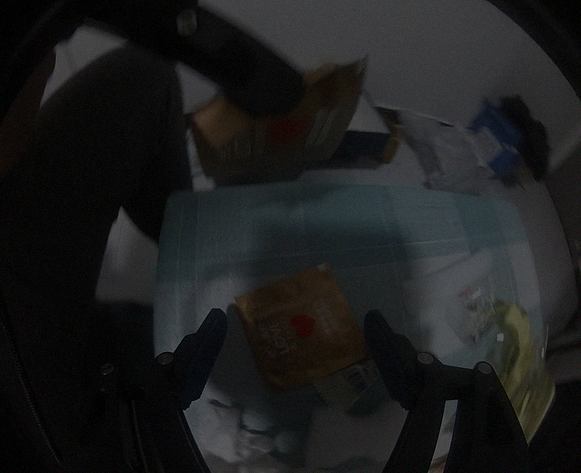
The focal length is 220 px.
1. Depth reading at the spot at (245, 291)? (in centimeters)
approximately 12.8 centimetres
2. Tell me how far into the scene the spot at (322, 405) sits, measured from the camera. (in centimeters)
approximately 10.9 centimetres
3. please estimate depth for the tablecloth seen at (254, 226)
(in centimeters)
approximately 14.2 centimetres
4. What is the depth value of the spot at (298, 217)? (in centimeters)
approximately 14.6 centimetres
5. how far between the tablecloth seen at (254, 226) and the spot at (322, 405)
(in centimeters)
approximately 12.0 centimetres
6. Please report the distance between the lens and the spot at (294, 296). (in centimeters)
approximately 12.7 centimetres
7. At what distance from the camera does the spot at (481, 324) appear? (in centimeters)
approximately 12.8 centimetres
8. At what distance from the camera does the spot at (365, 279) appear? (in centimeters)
approximately 13.5 centimetres
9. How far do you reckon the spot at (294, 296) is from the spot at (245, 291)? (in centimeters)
approximately 2.9 centimetres
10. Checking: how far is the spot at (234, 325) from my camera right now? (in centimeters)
approximately 12.1 centimetres
